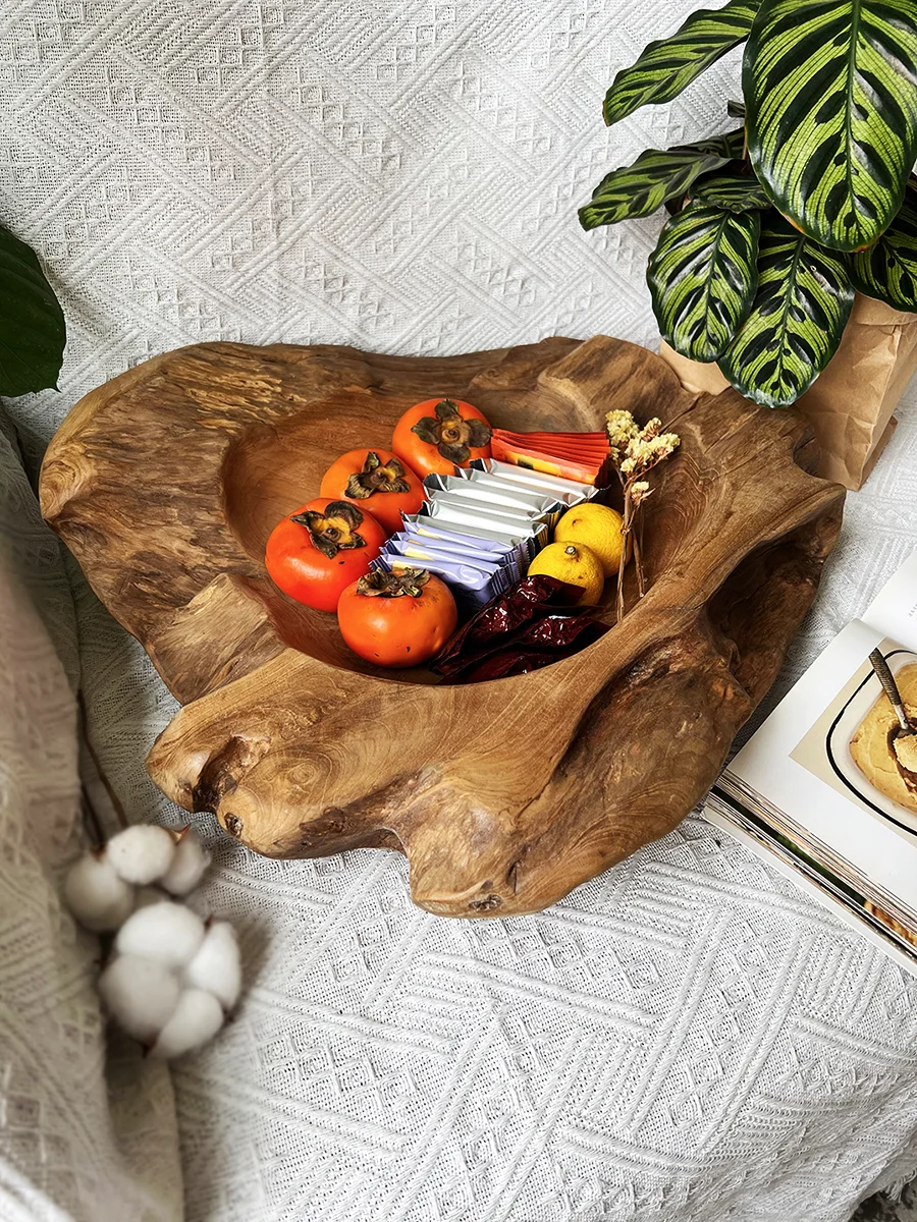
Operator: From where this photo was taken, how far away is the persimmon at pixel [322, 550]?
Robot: 73.2 centimeters
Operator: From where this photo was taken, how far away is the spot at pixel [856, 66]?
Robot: 60.3 centimeters
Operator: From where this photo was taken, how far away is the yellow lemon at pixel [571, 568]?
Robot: 74.5 centimeters
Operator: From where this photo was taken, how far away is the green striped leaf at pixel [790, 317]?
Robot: 73.7 centimeters
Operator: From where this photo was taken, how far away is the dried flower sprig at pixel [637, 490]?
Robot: 76.0 centimeters
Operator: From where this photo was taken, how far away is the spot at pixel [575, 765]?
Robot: 62.0 centimeters
